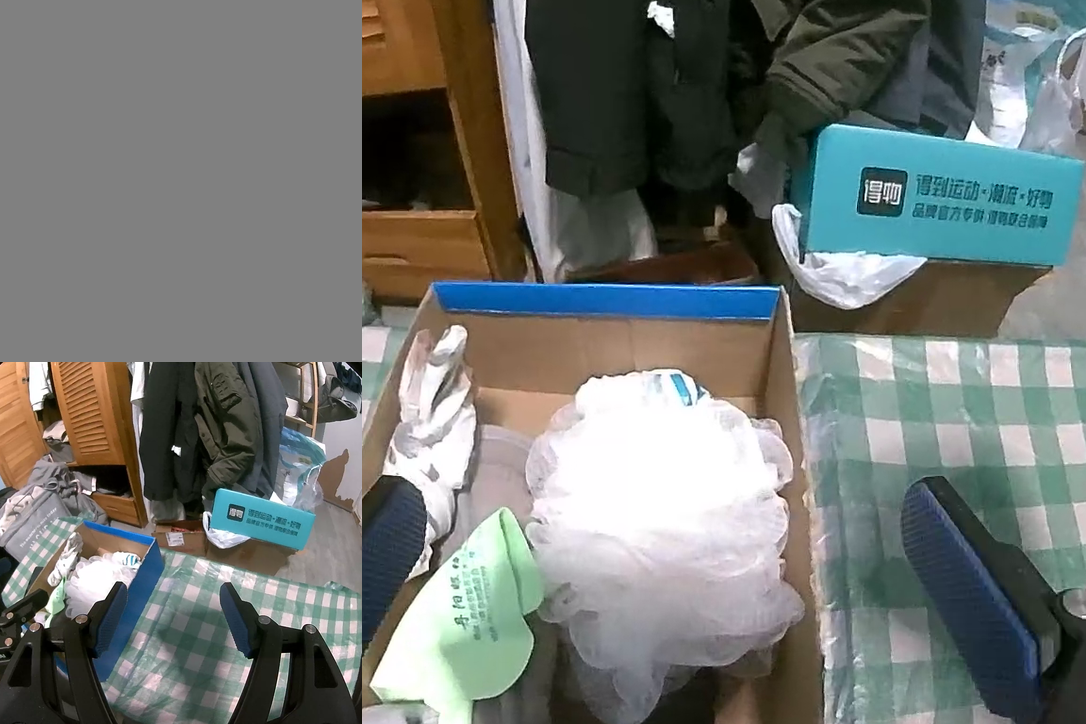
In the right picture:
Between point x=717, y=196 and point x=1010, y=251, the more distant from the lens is point x=717, y=196.
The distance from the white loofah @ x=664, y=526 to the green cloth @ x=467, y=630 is 110 millimetres.
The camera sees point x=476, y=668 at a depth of 220 millimetres.
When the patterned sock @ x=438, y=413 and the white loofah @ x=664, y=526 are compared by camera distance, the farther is the patterned sock.
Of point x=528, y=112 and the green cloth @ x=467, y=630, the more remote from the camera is point x=528, y=112.
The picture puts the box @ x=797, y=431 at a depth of 280 millimetres.
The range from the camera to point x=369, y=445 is 263 millimetres.
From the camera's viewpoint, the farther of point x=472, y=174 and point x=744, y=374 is point x=472, y=174.
